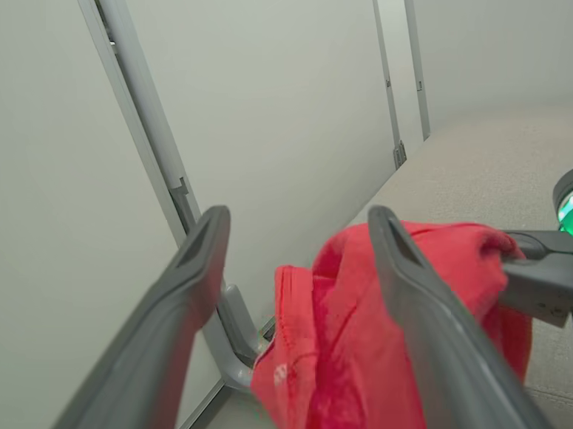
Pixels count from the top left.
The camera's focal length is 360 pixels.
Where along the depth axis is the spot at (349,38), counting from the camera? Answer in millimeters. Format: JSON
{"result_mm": 1132}

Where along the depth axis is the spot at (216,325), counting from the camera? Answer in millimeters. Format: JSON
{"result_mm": 755}

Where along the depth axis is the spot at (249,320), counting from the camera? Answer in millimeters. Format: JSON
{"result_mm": 844}

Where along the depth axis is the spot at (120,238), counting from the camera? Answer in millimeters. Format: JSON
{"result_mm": 604}

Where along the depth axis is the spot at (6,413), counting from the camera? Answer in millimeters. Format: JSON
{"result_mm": 491}

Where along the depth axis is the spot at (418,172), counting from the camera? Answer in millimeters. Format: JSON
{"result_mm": 813}

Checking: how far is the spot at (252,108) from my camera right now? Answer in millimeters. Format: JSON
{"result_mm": 814}

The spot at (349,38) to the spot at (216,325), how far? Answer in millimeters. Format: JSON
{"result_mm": 950}

